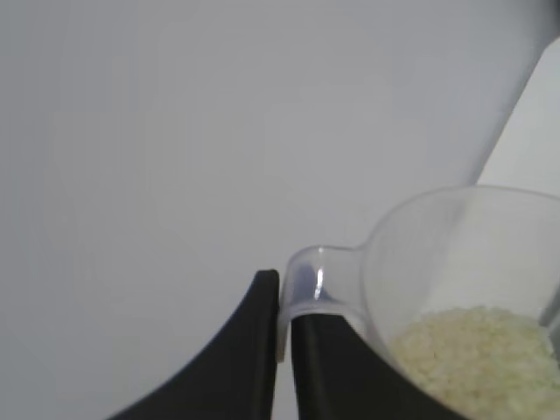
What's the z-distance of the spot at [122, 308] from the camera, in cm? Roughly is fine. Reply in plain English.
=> The camera is separated from the spot at [122, 308] by 41 centimeters.
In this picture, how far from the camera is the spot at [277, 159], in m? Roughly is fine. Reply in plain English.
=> The depth of the spot at [277, 159] is 0.46 meters.
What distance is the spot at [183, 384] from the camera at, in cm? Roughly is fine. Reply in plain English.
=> The spot at [183, 384] is at a depth of 7 centimeters.
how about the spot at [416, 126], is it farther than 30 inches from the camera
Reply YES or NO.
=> NO
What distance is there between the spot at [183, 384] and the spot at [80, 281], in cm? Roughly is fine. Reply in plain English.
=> Measured point to point, the spot at [183, 384] and the spot at [80, 281] are 37 centimeters apart.
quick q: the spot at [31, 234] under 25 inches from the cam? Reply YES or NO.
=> YES
